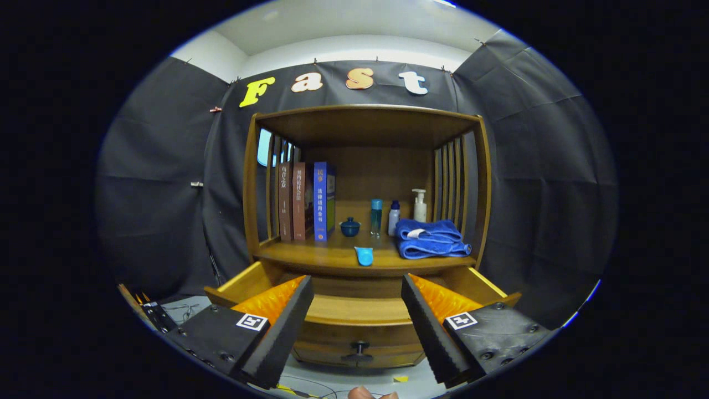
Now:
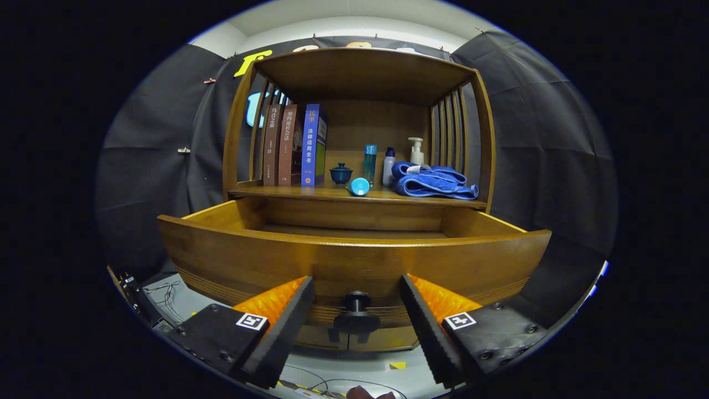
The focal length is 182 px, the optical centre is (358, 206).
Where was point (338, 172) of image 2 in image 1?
[347, 228]
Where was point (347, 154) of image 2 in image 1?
[355, 205]
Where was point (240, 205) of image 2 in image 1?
[264, 264]
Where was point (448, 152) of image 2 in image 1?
[449, 200]
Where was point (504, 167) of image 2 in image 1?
[507, 199]
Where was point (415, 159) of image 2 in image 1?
[418, 211]
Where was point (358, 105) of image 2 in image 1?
[364, 152]
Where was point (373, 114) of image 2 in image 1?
[378, 162]
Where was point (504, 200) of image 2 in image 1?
[506, 232]
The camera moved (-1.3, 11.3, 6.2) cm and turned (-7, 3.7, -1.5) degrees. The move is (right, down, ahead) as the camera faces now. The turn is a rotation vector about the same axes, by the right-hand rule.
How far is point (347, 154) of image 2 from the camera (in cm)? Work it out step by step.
Same point in image 1: (355, 205)
Lens distortion: too large to triangulate
Depth ≈ 60.5 cm
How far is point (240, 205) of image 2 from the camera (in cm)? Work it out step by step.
Same point in image 1: (264, 264)
Lens distortion: too large to triangulate
Depth ≈ 31.3 cm
